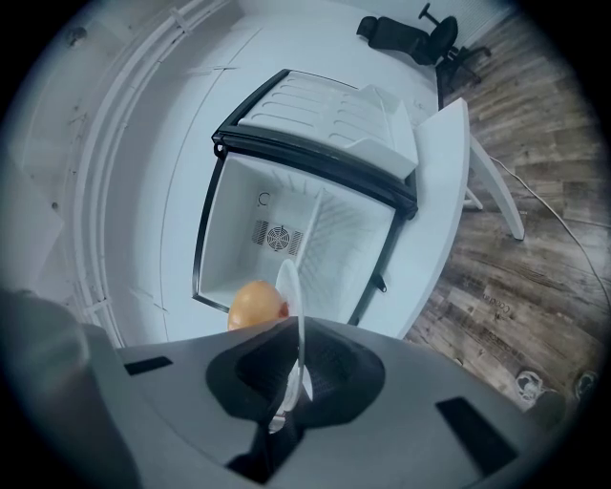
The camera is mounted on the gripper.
Operator: Which is farther out, the spot at [312, 271] or the spot at [418, 186]?
Robot: The spot at [312, 271]
Operator: Straight-line distance, the spot at [179, 174] to the spot at [318, 239] (centimeters)? A rough figure will do.
Robot: 116 centimetres
Operator: Determine whether the spot at [195, 158] is positioned farther from the camera than the spot at [317, 221].
Robot: Yes
Operator: does the spot at [325, 146] sit further than 14 centimetres away from the lens
Robot: Yes
Operator: For this photo, is the spot at [179, 174] or the spot at [318, 239] closer to the camera?
Robot: The spot at [318, 239]
Operator: In the actual world, the spot at [418, 186] is how far from the spot at [325, 146] (centimeters)? A rough figure will do.
Robot: 26 centimetres
Operator: What's the length of the vector from the spot at [317, 221] to the spot at [312, 271] (centimeters)? A rough figure will do.
Robot: 19 centimetres
